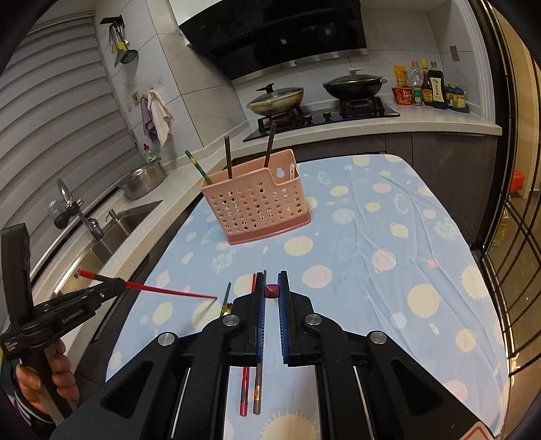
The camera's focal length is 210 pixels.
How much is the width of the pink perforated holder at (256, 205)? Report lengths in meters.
About 0.178 m.

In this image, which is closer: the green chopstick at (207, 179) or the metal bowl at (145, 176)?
The green chopstick, it seems.

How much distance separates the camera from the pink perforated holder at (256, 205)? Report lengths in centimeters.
Somewhere near 40.0 cm.

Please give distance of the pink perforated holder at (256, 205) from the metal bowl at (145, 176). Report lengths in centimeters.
Looks like 75.0 cm.

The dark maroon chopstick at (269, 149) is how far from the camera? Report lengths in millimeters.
Approximately 339 mm.

